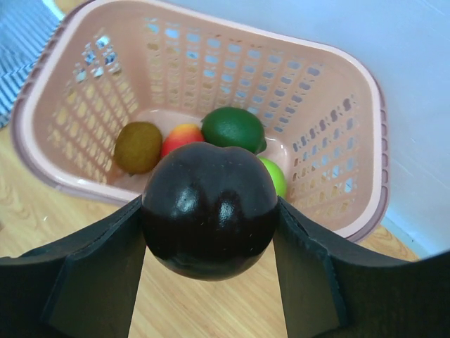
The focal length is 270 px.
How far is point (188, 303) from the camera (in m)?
0.327
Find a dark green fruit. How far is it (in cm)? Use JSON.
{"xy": [233, 128], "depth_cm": 34.7}
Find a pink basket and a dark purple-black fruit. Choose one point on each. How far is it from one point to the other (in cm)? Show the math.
Pink basket: at (211, 29), depth ≈ 27.3 cm
Dark purple-black fruit: at (209, 209), depth ≈ 11.0 cm
Gap in the image plane ≈ 15.5 cm
Depth gap = 27.3 - 11.0 = 16.3 cm
Straight-line distance = sqrt(gap in the image plane^2 + depth gap^2) = sqrt(15.5^2 + 16.3^2) = 22.5 cm
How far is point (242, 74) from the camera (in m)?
0.320
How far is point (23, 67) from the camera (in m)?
0.392
